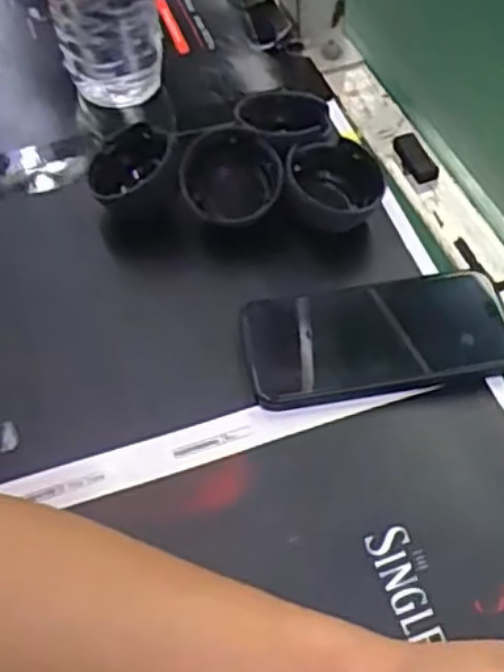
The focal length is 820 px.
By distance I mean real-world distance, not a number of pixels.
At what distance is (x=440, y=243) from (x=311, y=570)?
0.23 meters

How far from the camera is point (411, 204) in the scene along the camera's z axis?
526 millimetres

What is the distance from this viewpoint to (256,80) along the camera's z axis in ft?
2.04

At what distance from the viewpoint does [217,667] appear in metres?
0.31

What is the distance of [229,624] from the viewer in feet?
1.05

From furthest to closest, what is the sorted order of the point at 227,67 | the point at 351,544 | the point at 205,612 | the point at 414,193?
the point at 227,67, the point at 414,193, the point at 351,544, the point at 205,612

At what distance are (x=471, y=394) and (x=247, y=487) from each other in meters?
0.13

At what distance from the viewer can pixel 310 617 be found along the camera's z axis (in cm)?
32.6

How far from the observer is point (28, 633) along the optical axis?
0.32 m

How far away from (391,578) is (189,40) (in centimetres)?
45.7

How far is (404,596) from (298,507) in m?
0.07

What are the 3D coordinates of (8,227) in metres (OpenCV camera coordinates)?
(-0.145, -0.065, 0.530)

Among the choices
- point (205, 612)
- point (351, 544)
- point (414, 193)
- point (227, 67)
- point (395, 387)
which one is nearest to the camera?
point (205, 612)

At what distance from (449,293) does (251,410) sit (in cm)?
13.5

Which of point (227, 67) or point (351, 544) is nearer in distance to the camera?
point (351, 544)

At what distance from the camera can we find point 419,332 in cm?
45.5

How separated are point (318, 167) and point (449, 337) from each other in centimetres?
14.6

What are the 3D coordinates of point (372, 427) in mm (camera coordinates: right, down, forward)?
(65, 49, 434)

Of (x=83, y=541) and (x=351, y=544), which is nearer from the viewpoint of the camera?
(x=83, y=541)

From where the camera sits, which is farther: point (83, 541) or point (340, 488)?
point (340, 488)

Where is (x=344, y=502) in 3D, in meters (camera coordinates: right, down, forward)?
(0.046, 0.083, 0.403)

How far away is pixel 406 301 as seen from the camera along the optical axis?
474mm

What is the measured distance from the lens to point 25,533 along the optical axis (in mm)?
342
